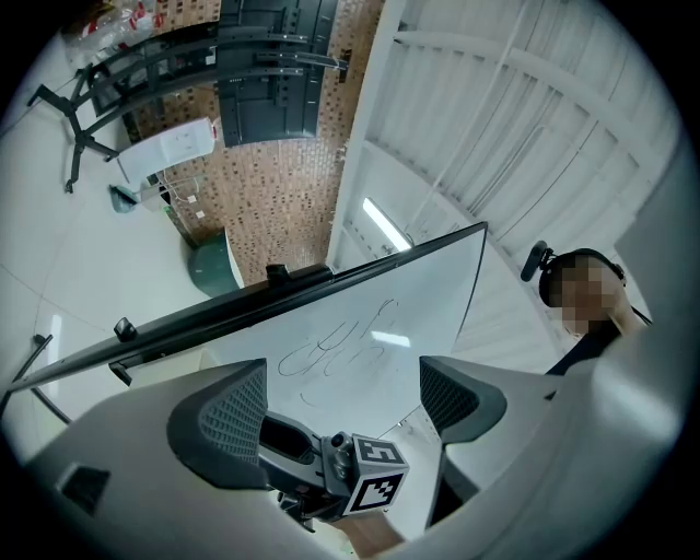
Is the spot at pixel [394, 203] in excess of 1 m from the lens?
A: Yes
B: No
A
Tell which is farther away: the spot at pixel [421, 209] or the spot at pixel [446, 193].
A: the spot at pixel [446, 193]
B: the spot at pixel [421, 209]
B
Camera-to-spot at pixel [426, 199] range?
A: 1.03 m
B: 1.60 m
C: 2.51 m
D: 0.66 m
B
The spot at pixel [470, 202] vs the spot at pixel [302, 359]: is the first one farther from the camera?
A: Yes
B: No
A
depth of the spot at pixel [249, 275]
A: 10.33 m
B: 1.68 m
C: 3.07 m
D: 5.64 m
C
